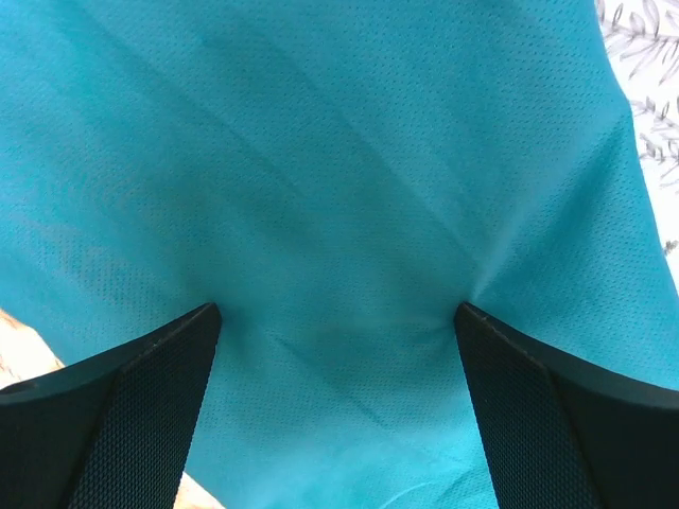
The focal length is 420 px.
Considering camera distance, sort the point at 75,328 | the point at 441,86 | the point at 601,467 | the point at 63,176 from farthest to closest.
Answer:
the point at 75,328
the point at 63,176
the point at 441,86
the point at 601,467

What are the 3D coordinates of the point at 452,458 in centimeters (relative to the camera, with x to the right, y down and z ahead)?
(4.7, 8.4, 17.4)

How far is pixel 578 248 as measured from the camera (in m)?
0.12

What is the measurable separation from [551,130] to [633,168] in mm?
25

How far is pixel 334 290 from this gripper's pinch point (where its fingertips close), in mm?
15

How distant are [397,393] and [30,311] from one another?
0.14 m

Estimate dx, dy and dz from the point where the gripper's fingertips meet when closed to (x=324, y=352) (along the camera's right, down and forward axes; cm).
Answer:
(-0.4, 1.5, 0.2)

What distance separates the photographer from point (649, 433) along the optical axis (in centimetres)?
5.6

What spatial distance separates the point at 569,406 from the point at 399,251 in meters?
0.07

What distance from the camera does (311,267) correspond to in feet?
0.44

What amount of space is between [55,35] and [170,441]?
0.11m

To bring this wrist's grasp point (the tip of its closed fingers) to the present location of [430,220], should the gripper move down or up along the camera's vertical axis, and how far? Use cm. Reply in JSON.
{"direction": "up", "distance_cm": 3.1}

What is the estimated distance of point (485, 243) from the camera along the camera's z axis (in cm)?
12.7

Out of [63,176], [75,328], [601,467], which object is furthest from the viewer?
[75,328]

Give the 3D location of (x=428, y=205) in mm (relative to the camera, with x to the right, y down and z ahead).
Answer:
(26, -16, 122)

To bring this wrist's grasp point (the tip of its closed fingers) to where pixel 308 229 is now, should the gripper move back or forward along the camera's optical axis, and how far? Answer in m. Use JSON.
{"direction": "back", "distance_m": 0.021}

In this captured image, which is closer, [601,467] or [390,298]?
[601,467]

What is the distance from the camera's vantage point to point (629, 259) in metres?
0.12

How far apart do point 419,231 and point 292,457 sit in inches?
4.47

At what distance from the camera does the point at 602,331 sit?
135mm

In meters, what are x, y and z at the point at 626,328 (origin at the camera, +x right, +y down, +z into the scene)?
(0.093, 0.022, 0.133)

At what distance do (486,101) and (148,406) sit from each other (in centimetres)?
11.3

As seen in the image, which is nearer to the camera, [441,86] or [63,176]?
[441,86]

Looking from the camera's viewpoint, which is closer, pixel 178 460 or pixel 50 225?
pixel 178 460

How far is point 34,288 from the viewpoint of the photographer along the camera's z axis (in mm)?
150

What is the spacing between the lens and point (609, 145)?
0.11 metres

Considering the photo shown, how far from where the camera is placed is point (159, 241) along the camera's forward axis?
14.0 cm
